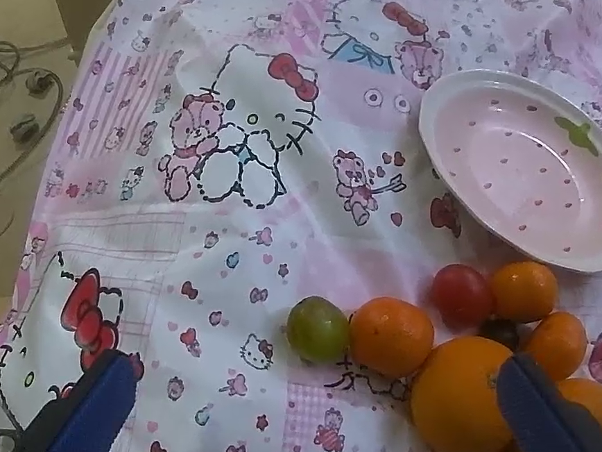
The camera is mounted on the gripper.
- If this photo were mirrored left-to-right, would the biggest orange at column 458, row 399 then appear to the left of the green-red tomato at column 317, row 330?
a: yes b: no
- a
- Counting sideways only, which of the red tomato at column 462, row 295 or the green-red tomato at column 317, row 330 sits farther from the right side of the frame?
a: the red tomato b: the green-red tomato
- b
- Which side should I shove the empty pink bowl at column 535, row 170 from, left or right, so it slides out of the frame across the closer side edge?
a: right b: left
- b
